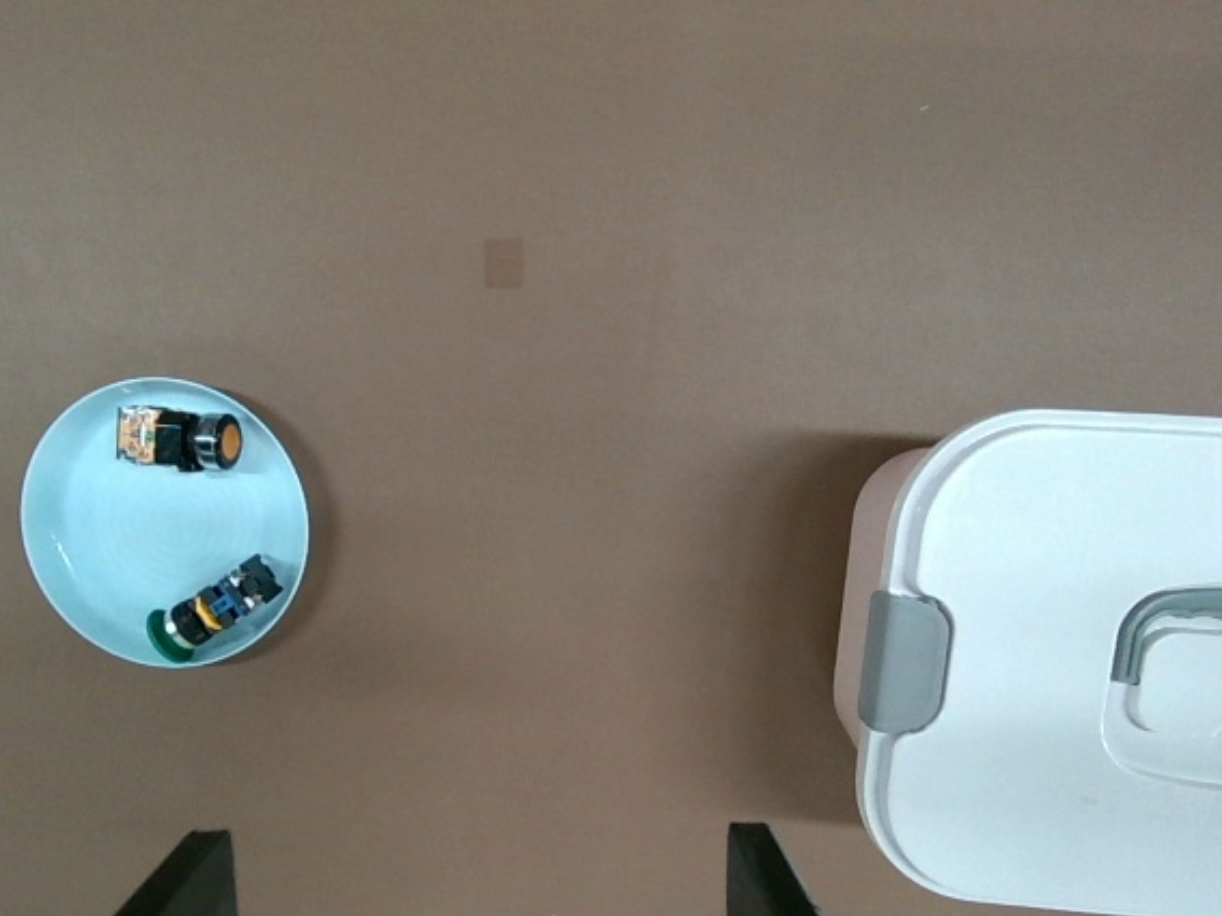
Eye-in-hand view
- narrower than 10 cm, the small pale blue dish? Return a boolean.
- False
